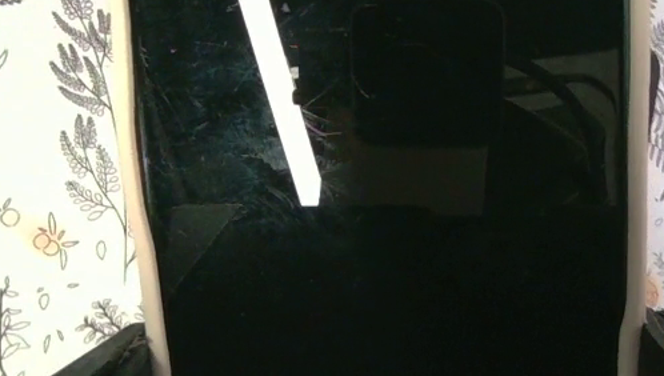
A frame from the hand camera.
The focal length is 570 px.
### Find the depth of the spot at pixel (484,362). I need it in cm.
Approximately 8.7 centimetres.

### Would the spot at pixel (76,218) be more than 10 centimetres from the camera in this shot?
Yep.

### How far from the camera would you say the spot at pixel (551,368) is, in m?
Approximately 0.087 metres.

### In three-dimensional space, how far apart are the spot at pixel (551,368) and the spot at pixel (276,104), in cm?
Approximately 5.7 centimetres.

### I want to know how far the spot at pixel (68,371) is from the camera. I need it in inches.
Approximately 3.1 inches.

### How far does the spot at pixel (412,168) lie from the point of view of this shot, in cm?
Approximately 8.1 centimetres.

